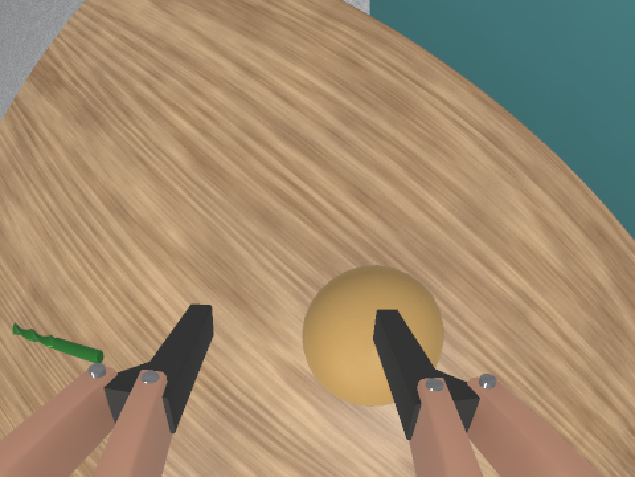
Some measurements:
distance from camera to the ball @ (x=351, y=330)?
13.8 centimetres
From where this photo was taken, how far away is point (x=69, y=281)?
22.8 centimetres
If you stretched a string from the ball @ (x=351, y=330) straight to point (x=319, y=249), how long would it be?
7.5 centimetres
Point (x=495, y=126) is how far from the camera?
19.7 centimetres
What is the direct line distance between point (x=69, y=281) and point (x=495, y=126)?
31.0 centimetres
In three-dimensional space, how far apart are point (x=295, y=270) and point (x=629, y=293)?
22.1 centimetres
